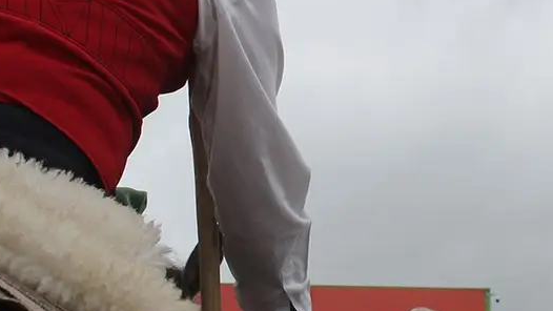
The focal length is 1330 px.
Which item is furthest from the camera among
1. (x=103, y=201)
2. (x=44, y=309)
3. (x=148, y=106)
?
(x=148, y=106)

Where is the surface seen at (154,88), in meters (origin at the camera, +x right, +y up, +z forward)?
(-0.23, 0.13, 2.58)

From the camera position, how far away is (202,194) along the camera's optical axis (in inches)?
121

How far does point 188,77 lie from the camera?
9.18 feet

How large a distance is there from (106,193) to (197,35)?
44 cm

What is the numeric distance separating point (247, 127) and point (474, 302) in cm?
1545

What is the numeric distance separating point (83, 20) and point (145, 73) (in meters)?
0.17

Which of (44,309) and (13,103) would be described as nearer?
(44,309)

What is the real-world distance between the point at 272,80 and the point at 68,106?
0.60 m

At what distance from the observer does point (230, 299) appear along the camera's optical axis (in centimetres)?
1553

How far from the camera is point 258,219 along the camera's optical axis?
2.74 meters

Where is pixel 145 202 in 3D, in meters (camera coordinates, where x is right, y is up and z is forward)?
(-0.31, -0.11, 3.26)

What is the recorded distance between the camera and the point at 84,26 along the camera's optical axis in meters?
2.43

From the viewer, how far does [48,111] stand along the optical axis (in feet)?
7.59

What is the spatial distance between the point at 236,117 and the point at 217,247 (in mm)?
444

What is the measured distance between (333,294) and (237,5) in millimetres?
14560

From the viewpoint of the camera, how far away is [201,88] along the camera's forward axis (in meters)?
2.78

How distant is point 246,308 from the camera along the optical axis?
2836 millimetres

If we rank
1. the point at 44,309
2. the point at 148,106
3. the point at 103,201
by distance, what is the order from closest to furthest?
the point at 44,309, the point at 103,201, the point at 148,106

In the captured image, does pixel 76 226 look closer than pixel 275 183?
Yes

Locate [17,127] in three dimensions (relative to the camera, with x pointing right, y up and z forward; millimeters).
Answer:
(-431, 46, 2285)

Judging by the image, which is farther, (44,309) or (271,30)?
(271,30)

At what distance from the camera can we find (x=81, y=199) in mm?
2059
